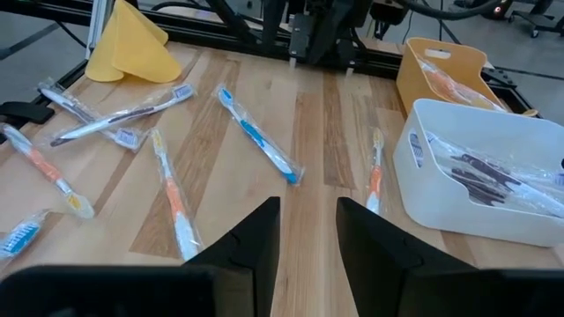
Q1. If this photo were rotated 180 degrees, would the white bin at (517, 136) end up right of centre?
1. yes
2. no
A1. 2.

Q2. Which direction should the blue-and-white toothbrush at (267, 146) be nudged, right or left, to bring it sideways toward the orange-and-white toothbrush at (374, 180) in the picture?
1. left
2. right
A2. 2.

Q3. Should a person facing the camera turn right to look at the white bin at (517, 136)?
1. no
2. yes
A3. 1.

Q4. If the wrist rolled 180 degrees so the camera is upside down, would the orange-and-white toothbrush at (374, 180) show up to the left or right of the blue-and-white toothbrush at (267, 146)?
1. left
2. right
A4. 1.

